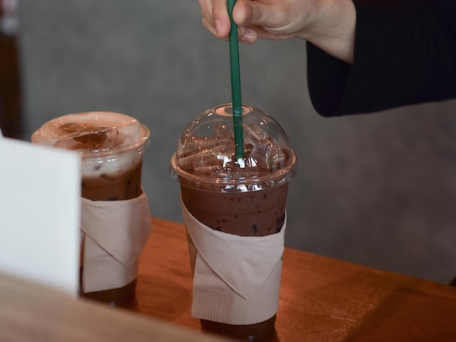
Between the point at [2, 281] and the domed plastic lid near [218, 153], the greater distance from the camera belongs to the domed plastic lid near [218, 153].
The iced chocolate drink near [103, 167] appears at a camera distance of eighty-six centimetres.
The camera sees the white paper sleeve on cup near [234, 274] at a depth of eighty-three centimetres.
Along the camera's viewing axis, the point at [68, 158] is fifty-nine centimetres out.
The estimated distance from the point at [309, 294] to the domed plastic lid near [218, 153] is fifteen centimetres.
The z-distance from the camera to the point at [309, 294] is ninety centimetres.
In this image, the depth of the point at [74, 125] is roughly ninety-one centimetres.
